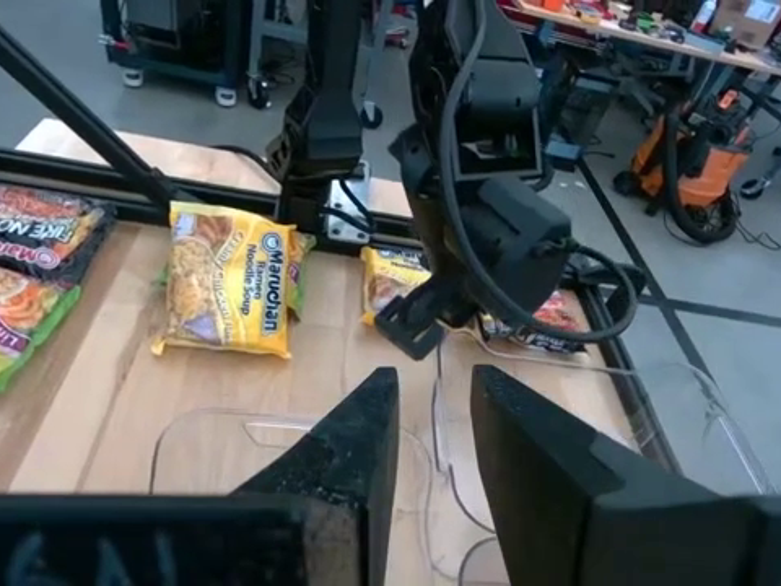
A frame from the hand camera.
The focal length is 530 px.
- sideways alignment to the yellow packet at (228,253) (m; count right as positive): -0.154
- the yellow packet at (228,253) along-axis offset from the fingertips (m): 0.378
